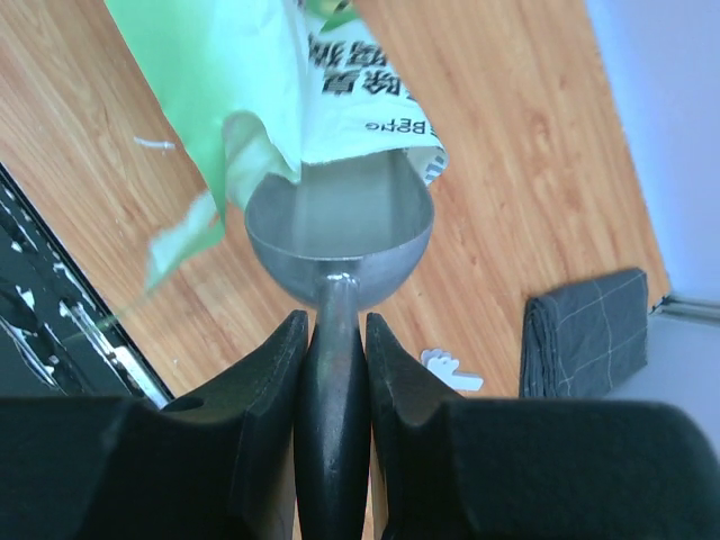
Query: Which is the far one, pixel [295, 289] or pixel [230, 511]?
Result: Pixel [295, 289]
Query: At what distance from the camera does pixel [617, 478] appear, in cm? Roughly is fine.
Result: 3cm
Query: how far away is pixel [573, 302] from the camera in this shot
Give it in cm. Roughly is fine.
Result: 60cm
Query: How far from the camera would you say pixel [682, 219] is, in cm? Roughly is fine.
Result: 68cm
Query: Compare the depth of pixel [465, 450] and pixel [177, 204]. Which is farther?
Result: Pixel [177, 204]
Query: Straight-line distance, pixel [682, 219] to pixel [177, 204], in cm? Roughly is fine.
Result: 73cm
